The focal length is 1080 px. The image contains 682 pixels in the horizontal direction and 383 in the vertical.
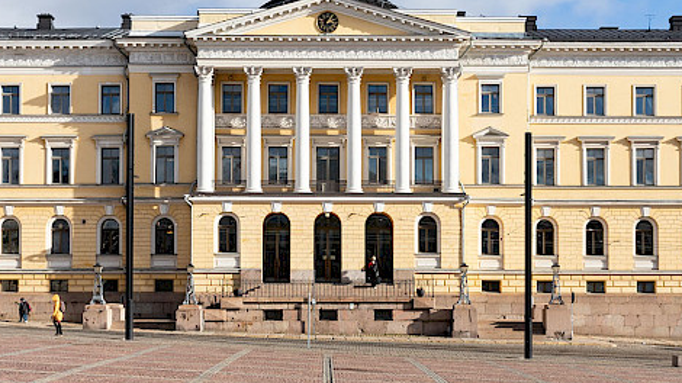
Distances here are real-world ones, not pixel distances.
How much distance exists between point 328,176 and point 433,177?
5.38m

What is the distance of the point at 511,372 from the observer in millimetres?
30057

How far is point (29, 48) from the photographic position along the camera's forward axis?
56107mm

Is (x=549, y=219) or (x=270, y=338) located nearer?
(x=270, y=338)

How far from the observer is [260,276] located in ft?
174

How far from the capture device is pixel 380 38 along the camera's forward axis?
176 feet

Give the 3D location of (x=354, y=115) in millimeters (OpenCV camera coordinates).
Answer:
(689, -3828, 53937)

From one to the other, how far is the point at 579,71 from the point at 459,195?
10.4 metres

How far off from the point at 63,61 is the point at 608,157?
2937cm

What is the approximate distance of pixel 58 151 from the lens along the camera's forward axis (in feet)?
185

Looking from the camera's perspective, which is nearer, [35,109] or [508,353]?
[508,353]

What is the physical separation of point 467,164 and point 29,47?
23.8m

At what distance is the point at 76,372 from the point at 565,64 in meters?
39.8

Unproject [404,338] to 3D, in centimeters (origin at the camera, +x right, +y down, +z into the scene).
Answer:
(280, 654, 4811)

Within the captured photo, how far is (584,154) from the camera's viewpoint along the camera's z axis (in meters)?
57.5

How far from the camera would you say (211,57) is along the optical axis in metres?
53.8

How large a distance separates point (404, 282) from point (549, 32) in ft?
59.4

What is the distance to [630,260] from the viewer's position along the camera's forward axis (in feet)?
187

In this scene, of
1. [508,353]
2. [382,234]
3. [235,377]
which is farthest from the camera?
[382,234]

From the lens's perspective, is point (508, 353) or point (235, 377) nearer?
point (235, 377)

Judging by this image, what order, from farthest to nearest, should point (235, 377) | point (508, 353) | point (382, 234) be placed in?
point (382, 234)
point (508, 353)
point (235, 377)

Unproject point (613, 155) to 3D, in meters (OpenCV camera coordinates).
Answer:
(14.46, -1.90, 57.50)

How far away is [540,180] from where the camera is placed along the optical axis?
5747cm
